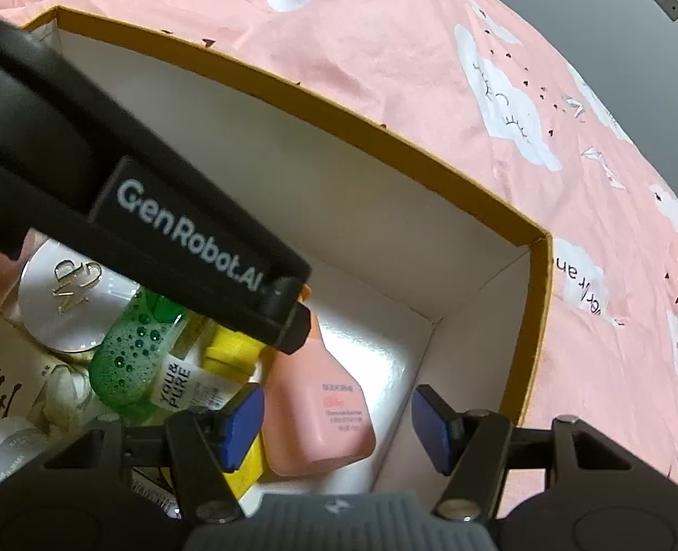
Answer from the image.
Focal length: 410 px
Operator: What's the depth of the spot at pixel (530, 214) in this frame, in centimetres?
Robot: Depth: 42.9 cm.
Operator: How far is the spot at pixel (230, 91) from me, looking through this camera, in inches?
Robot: 6.8 in or so.
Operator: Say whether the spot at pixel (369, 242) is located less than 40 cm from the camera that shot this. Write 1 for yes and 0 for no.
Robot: 1
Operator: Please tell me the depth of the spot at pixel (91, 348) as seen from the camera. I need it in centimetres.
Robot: Close to 17.2 cm.
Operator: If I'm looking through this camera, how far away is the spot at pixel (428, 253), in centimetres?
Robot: Depth: 21.2 cm.
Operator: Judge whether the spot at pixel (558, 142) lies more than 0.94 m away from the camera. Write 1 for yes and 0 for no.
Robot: 0
